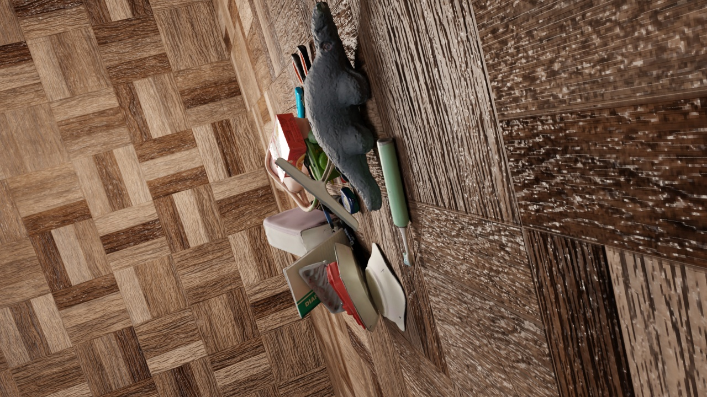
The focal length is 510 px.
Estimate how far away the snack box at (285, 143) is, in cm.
119.8
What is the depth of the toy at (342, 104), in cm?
86.2
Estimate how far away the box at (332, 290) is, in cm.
120.6
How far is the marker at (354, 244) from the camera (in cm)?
124.3
